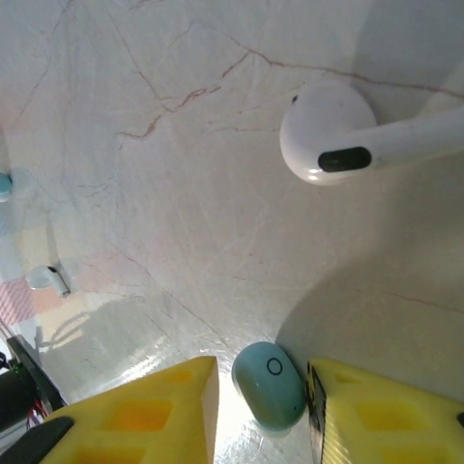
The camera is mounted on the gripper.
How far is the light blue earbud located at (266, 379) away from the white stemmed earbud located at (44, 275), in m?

Around 0.20 m.

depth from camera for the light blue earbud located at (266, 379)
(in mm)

It's roughly 90 mm from the lens.

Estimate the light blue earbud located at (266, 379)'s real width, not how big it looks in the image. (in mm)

I'd estimate 14 mm.

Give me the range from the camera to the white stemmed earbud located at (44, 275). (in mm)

239 mm, roughly.

